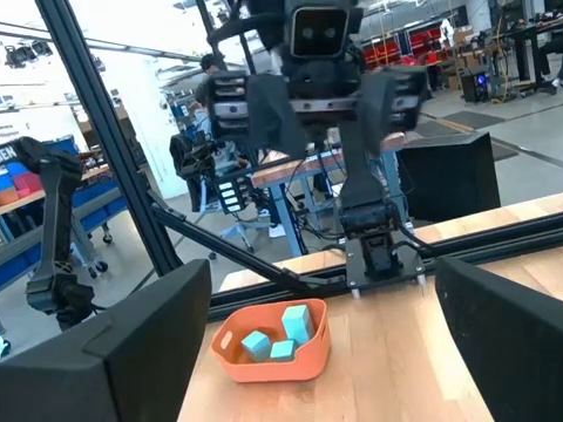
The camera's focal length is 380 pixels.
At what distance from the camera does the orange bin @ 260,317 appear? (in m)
0.555
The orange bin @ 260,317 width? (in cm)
10.7
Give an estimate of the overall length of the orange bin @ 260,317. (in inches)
6.3
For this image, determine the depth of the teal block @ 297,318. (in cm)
49.8
